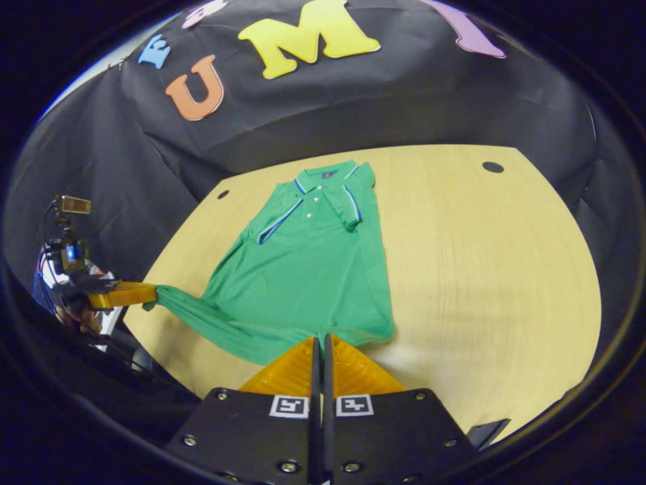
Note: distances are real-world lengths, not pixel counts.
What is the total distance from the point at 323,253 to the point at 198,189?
3.047ft

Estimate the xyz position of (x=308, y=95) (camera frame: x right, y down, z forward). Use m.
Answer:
(-0.039, -0.477, 0.476)

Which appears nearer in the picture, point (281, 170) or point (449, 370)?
point (449, 370)

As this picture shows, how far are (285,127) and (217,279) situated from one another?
550 mm

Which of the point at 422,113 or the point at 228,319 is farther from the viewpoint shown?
the point at 422,113

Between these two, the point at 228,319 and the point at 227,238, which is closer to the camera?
the point at 228,319

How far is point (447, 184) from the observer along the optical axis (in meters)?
0.368

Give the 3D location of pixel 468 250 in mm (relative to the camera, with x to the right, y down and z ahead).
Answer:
(209, 12, 258)

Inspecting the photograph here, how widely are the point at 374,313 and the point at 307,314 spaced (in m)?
0.092

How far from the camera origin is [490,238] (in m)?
0.255

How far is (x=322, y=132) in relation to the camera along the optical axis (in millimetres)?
585

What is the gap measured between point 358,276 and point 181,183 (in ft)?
3.205

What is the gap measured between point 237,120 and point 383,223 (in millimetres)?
643

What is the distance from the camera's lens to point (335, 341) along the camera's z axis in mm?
131

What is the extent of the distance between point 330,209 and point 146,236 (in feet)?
3.144

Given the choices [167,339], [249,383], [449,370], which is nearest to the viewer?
[249,383]

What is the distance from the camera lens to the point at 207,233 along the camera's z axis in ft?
1.811

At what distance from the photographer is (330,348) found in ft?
0.391

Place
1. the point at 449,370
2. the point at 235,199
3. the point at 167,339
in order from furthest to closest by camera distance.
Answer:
the point at 235,199
the point at 167,339
the point at 449,370

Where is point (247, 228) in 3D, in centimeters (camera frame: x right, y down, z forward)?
(-17.4, -3.9, 47.4)

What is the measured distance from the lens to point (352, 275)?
0.301 metres

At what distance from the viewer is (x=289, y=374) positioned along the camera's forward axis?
0.290ft

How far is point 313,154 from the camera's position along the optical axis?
2.203 ft
